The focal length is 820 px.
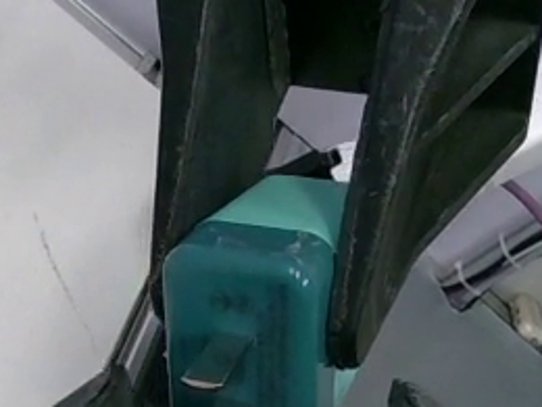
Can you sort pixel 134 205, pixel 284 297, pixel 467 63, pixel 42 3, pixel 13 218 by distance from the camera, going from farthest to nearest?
pixel 42 3 > pixel 134 205 > pixel 13 218 > pixel 467 63 > pixel 284 297

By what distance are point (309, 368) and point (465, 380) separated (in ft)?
2.251

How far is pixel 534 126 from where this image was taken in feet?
1.491

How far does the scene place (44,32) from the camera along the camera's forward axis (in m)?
0.653

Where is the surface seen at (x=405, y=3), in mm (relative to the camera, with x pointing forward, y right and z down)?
(130, 21, -31)

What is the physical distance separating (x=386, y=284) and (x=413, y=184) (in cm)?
1.9

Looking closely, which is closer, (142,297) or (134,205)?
(142,297)

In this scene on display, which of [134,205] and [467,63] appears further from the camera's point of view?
[134,205]

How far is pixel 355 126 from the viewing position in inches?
31.73

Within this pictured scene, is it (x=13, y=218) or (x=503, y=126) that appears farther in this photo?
(x=13, y=218)

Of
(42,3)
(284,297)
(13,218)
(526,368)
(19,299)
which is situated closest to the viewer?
(284,297)

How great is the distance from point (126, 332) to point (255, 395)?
407 mm

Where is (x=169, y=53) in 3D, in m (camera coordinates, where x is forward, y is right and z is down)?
(0.143, -0.017, -0.025)

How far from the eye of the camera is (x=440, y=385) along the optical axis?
73.5cm

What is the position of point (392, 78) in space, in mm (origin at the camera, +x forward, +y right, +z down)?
(130, 19, -19)

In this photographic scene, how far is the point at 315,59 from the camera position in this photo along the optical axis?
0.178 m

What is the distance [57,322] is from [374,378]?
0.292 m

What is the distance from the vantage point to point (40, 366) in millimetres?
465

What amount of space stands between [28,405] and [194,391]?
34.6cm

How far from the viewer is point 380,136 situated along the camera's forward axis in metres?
0.130

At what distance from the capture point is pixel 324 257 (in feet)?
0.419

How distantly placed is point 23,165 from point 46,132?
0.140ft

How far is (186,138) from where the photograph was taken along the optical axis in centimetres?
14.0
